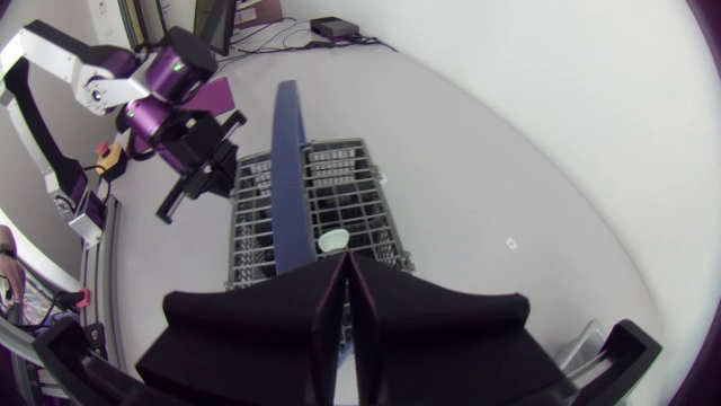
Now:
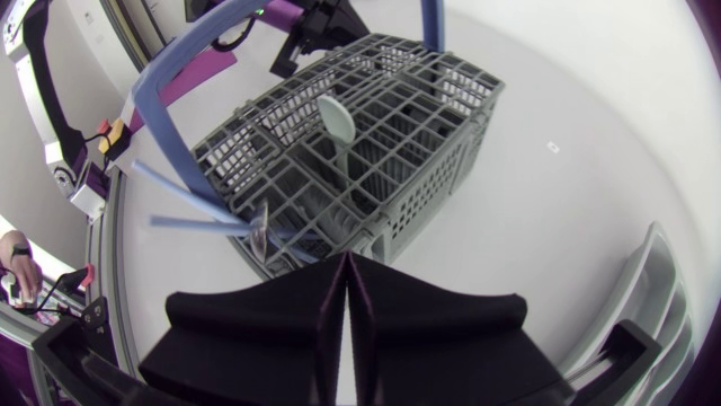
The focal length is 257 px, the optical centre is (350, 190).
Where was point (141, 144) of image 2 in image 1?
[136, 172]
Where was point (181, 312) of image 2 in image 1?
on the gripper
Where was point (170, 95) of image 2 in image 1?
hidden
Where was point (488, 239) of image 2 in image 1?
hidden
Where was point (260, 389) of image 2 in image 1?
on the gripper
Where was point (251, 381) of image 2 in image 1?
on the gripper
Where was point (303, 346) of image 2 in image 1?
on the gripper
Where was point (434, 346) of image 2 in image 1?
on the gripper
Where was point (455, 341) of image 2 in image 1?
on the gripper
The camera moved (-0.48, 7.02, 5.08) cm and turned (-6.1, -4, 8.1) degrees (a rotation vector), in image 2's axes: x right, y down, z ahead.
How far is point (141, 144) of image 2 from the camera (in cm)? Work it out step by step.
Same point in image 1: (136, 172)
Lens distortion: too large to triangulate
Depth: about 42.0 cm
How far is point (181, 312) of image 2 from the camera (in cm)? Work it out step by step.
Same point in image 1: it moves with the camera, so can't triangulate
Depth: about 3.8 cm
